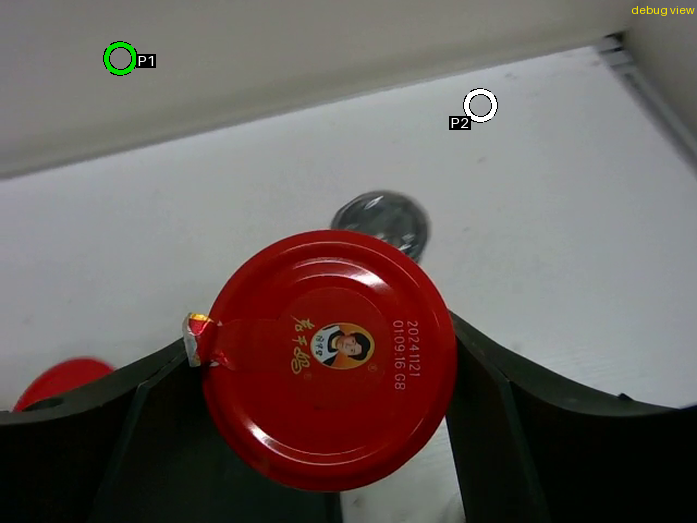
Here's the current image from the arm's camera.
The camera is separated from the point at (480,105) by 494 mm.
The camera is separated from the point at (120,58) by 458 mm.
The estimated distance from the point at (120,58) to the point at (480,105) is 403 mm.
